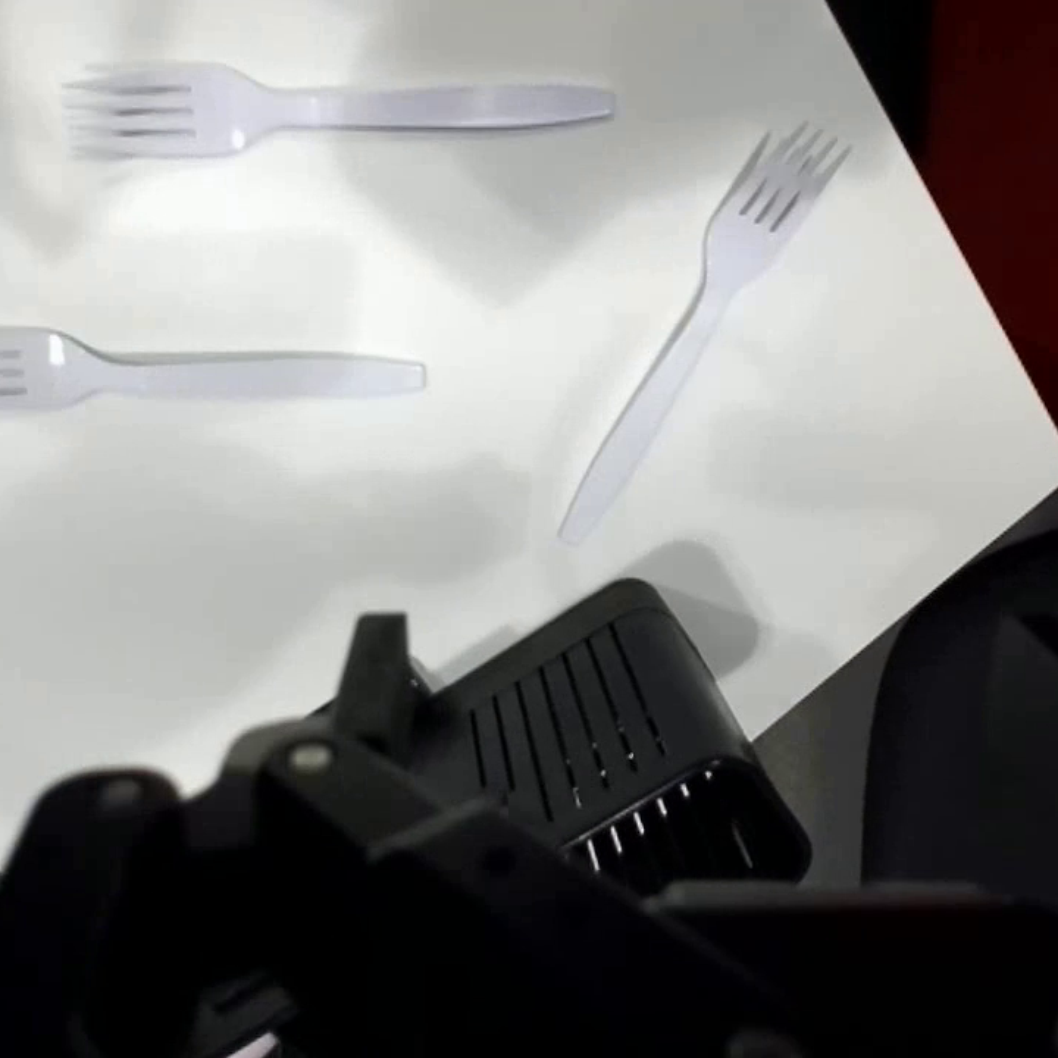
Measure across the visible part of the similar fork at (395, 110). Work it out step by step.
Actual size ≈ 16.3 cm
Edge pixels: (66, 110), (613, 110)
Size in the image = 613 − 66 = 547 px
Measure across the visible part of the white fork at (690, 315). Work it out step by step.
Actual size ≈ 13.7 cm
Edge pixels: (579, 482), (815, 130)
Size in the image = √((815 − 579)² + (482 − 130)²) = 424 px
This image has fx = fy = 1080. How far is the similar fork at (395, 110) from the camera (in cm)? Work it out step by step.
Distance from the camera = focal length × actual size / size in the image = 1080 × 16.3 / 547 = 32.2 cm
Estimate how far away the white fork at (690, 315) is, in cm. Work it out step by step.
Distance from the camera = focal length × actual size / size in the image = 1080 × 13.7 / 424 = 34.9 cm
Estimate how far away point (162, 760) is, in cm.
40.6
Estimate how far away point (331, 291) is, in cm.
34.7
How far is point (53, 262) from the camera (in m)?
0.334
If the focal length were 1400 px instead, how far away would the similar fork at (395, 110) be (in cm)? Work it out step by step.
Distance from the camera = focal length × actual size / size in the image = 1400 × 16.3 / 547 = 41.7 cm
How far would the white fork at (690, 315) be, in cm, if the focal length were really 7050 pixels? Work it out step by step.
Distance from the camera = focal length × actual size / size in the image = 7050 × 13.7 / 424 = 227.8 cm
